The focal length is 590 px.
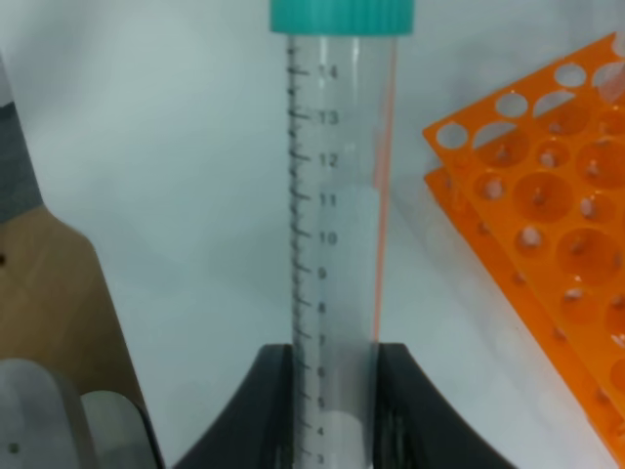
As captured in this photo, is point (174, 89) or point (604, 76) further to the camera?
point (174, 89)

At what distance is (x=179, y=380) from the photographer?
35.3cm

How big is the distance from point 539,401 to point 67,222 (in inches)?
12.54

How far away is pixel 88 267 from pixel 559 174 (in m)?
1.349

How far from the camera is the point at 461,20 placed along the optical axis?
41.6cm

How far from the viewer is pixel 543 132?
31.5cm

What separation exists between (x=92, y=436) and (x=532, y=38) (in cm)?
59.9

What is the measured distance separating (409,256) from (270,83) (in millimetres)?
166

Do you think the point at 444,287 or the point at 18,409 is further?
the point at 18,409

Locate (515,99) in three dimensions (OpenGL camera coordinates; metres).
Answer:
(0.119, 0.081, -0.355)

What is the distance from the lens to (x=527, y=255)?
11.54 inches

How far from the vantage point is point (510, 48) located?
1.312 ft

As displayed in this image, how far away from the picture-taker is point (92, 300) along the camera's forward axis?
142.5 centimetres

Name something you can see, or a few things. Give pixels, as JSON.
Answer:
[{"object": "test tube", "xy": [337, 195]}]

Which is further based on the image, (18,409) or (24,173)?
(24,173)

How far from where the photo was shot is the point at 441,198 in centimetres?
36.3

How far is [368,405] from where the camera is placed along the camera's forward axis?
0.341 ft

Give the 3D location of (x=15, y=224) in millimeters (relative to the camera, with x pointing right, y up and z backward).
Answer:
(-782, 29, -1569)
